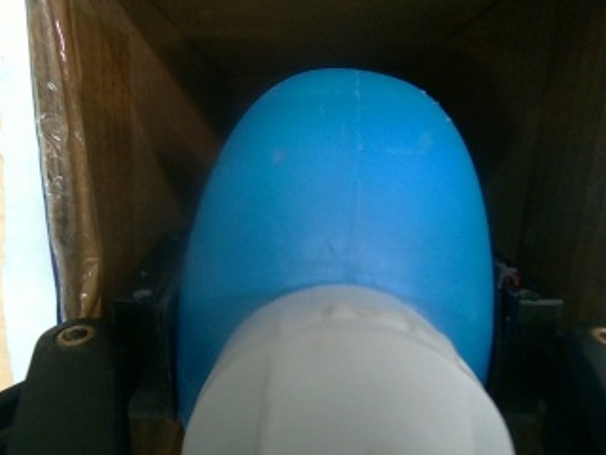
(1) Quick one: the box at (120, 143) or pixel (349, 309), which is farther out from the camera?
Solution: The box at (120, 143)
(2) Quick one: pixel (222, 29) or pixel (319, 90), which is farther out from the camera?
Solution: Pixel (222, 29)
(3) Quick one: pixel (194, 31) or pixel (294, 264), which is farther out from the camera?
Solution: Pixel (194, 31)
